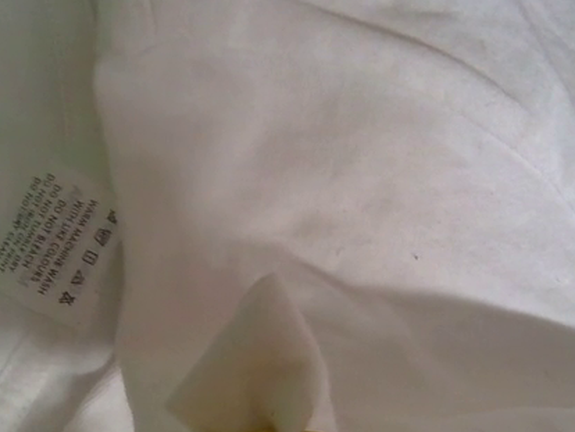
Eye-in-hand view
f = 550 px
Estimate how far from the lens point x=222, y=421 is. A rough figure will do. Tell me briefly.
=> Point x=222, y=421 sits about 4 inches away.
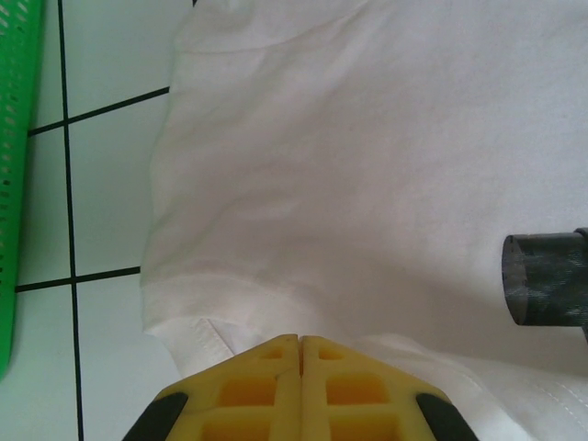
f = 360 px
Estimate how far from the lens point x=262, y=363 is. A rough figure will do. Tell me briefly.
=> Point x=262, y=363 sits about 3 inches away.
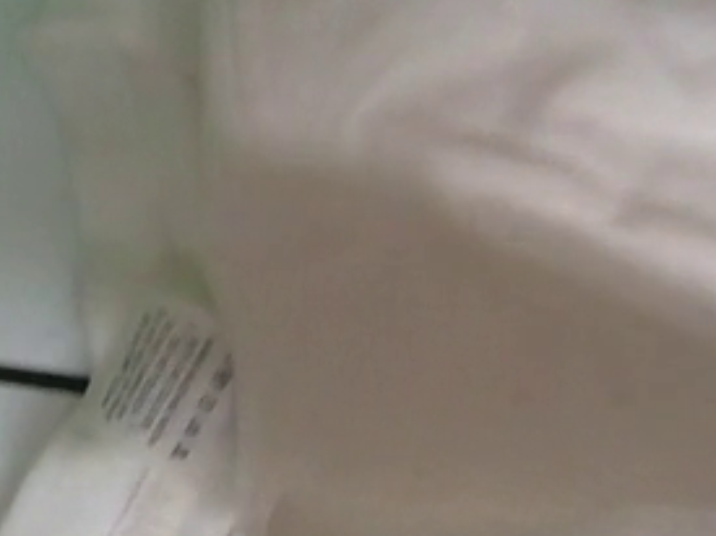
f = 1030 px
Estimate how far from the lens point x=331, y=29 is. A rough figure will do. Tell me briefly.
=> Point x=331, y=29 sits about 8 inches away.
